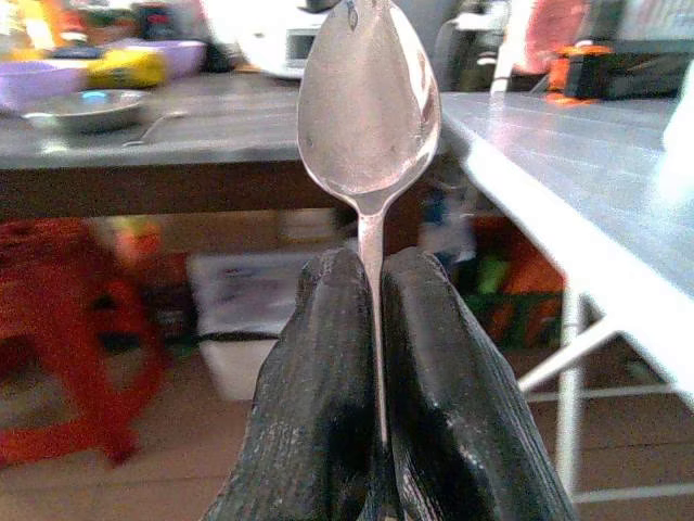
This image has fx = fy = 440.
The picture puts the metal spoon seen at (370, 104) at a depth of 122 mm.
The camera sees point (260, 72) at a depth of 970 mm.
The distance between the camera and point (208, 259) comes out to 1116 mm.
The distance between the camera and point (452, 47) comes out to 934 mm.
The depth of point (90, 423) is 879 mm.
